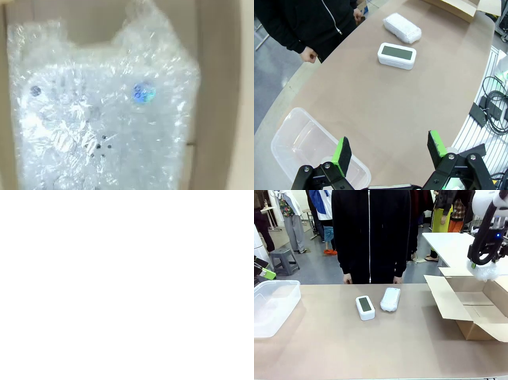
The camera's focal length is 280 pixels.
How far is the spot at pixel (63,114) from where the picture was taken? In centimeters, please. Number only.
11.0
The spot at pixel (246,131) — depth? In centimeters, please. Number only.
29.1
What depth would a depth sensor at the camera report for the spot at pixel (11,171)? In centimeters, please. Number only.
29.6
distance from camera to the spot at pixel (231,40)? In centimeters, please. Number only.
28.2
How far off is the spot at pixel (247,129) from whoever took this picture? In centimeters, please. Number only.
29.0
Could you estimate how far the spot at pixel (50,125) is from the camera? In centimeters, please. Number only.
11.0
